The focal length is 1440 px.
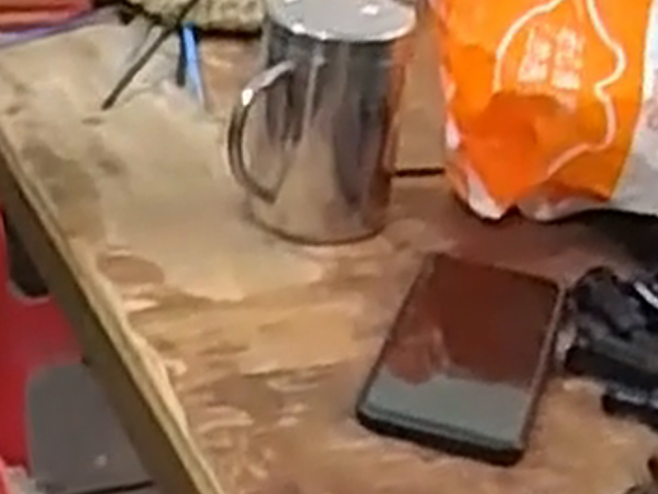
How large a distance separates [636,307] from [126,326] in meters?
0.247

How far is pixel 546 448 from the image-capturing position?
631 mm

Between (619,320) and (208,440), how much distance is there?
21.9 cm

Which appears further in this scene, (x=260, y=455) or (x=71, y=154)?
(x=71, y=154)

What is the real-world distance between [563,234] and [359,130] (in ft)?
0.416

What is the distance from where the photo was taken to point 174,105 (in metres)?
0.910

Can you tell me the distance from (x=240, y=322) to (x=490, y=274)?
14.5 cm

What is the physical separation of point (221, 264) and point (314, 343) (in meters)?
0.082

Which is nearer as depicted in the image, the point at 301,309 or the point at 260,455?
the point at 260,455

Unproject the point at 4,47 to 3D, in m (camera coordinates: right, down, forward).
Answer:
(-0.215, -0.132, 0.950)

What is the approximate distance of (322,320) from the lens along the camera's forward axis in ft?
2.308

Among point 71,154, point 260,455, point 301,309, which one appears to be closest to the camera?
point 260,455

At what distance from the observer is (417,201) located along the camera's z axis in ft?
2.792

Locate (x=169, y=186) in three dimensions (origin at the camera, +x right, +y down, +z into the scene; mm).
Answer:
(-91, -35, 817)

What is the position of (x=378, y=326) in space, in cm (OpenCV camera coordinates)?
(2.4, 3.9, 70.8)

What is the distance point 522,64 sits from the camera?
74.0cm

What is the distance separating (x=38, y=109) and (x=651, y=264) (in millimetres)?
376

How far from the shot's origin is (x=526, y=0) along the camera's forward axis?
76.4 centimetres

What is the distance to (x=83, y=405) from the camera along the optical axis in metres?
1.507

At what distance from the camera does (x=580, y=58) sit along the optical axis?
75.2cm

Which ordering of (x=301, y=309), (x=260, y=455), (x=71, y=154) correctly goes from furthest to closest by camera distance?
(x=71, y=154) → (x=301, y=309) → (x=260, y=455)

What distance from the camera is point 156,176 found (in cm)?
82.4
